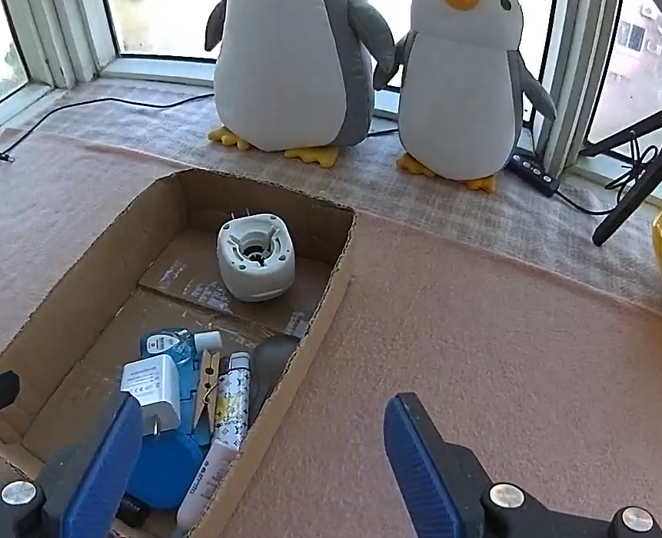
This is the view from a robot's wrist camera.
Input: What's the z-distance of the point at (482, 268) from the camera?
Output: about 0.390 m
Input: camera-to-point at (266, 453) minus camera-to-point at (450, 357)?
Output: about -0.053 m
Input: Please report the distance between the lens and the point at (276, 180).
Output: about 0.470 m
